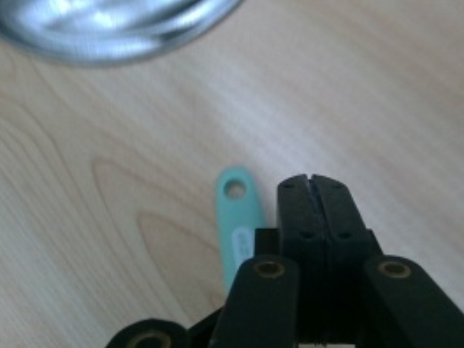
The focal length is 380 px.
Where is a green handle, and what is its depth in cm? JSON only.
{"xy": [236, 224], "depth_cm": 13.1}
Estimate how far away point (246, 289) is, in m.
0.065
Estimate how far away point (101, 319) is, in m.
0.130
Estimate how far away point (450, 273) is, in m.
0.132
